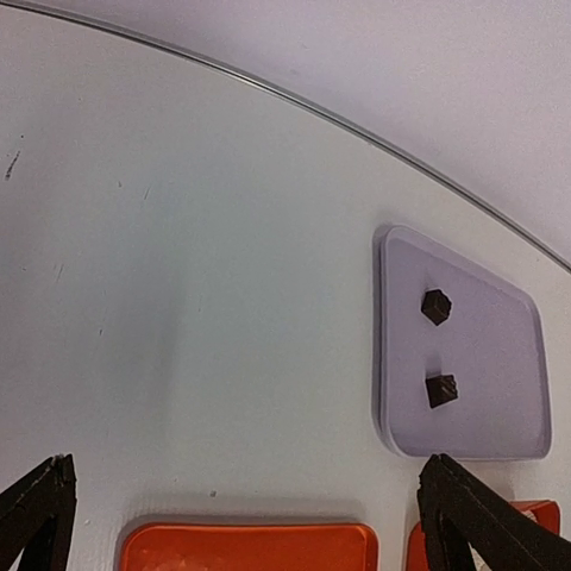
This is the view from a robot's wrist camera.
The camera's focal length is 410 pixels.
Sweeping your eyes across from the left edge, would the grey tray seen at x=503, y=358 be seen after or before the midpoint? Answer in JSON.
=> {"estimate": "after"}
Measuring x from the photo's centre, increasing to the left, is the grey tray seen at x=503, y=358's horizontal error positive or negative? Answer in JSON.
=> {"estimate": "negative"}
